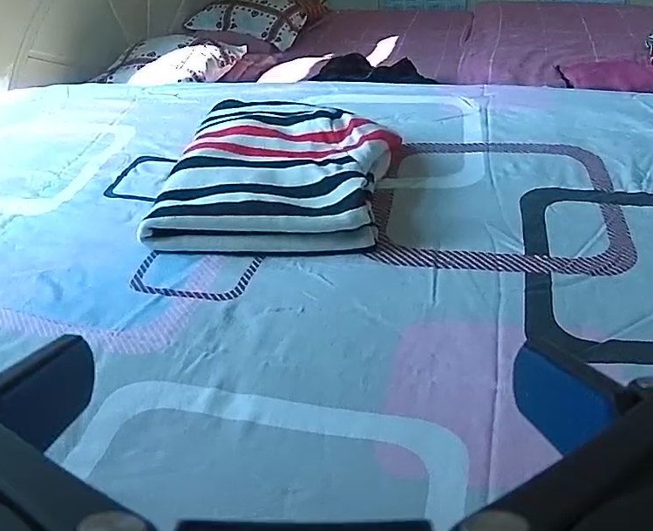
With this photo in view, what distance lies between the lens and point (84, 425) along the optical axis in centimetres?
40.2

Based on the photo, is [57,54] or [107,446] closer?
[107,446]

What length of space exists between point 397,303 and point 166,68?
4.311 feet

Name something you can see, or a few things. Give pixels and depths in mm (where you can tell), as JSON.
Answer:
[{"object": "dark garment", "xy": [364, 72]}, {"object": "pink bed", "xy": [541, 33], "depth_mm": 1804}]

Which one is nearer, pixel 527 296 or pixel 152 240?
pixel 527 296

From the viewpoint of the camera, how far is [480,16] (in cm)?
207.7

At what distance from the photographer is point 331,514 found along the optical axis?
33.1 cm

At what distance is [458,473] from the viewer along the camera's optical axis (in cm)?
34.3

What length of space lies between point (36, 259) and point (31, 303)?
0.083m

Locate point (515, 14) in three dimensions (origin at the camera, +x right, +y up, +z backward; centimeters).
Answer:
(64.4, 83.0, -201.6)

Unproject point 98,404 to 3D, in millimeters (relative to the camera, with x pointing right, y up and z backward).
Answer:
(-153, -96, -418)

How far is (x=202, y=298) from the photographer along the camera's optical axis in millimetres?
510

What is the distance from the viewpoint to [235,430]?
0.389 metres

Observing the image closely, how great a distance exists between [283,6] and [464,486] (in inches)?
81.42

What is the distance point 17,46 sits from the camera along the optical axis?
143.4 centimetres

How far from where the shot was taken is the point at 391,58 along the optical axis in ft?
6.258

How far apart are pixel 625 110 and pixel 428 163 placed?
31.2 centimetres

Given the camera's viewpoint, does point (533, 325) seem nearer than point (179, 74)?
Yes
